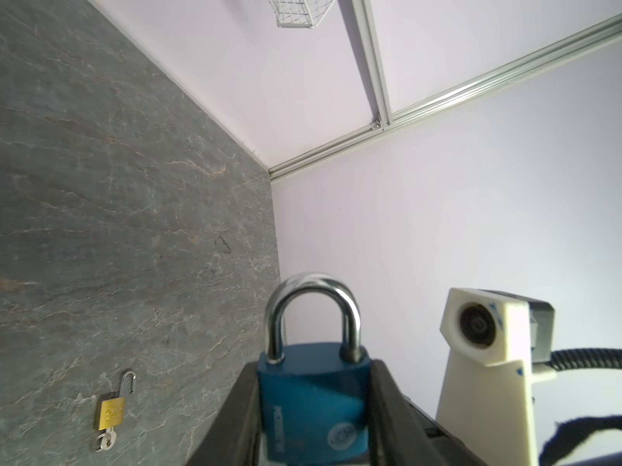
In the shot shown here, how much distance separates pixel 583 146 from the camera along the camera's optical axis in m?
0.59

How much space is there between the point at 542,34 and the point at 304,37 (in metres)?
0.56

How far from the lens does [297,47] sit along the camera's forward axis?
549mm

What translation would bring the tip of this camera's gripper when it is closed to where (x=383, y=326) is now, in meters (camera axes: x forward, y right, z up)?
(0.557, 0.182, -0.166)

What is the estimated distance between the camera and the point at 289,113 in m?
0.70

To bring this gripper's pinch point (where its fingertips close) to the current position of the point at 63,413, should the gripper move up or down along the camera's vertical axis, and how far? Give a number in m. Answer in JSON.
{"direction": "down", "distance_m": 0.111}

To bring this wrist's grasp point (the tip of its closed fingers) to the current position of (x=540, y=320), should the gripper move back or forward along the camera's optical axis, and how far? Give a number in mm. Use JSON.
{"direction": "forward", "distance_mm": 35}

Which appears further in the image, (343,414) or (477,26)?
(477,26)

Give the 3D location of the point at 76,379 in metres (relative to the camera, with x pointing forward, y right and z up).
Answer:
(0.263, -0.236, -0.138)

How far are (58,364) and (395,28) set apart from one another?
2.372ft

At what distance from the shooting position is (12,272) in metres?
0.24

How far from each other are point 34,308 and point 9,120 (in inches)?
7.22

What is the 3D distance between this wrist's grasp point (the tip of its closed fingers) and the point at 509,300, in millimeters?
106

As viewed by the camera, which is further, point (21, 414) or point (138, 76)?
point (138, 76)

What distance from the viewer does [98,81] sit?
14.57 inches

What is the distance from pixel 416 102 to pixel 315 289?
802mm

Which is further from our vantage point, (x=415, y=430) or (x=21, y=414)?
(x=21, y=414)

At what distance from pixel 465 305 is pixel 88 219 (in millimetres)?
393

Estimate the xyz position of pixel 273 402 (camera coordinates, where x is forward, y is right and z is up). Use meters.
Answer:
(0.081, -0.012, -0.049)

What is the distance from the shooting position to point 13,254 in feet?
0.80

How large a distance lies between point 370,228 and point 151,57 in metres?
0.60

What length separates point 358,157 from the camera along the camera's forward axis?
0.80 metres

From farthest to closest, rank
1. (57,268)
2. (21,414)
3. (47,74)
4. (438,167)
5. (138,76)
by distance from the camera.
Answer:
(438,167) → (138,76) → (47,74) → (57,268) → (21,414)

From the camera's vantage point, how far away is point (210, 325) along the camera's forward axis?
1.462 feet

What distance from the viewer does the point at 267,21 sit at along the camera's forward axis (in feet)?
1.63

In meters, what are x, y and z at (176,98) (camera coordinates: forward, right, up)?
(0.517, -0.269, 0.251)

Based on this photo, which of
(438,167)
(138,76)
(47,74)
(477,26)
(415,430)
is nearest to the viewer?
(415,430)
